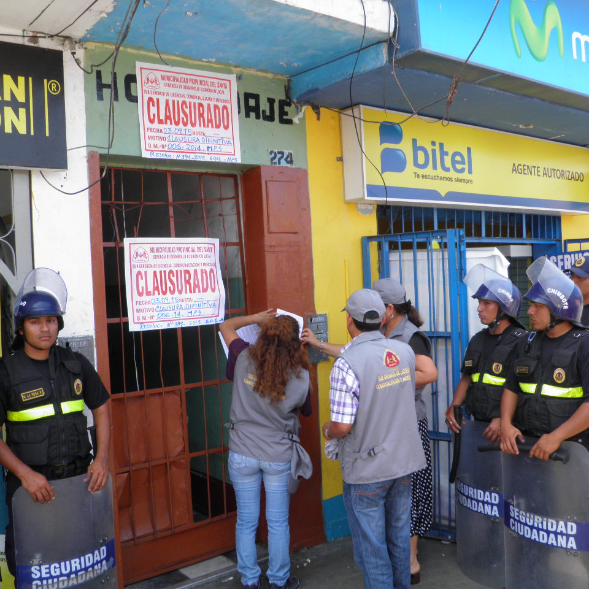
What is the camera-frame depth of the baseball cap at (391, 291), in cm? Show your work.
Edge pixels: (372, 288), (404, 288)
Actual span across the line of sight ≈ 18.1 cm
Apparent span = 404 - 372 = 32 px
Focal length ≈ 630 px
Depth = focal length · actual span / apparent span = 630 · 18.1 / 32 = 356.3 cm
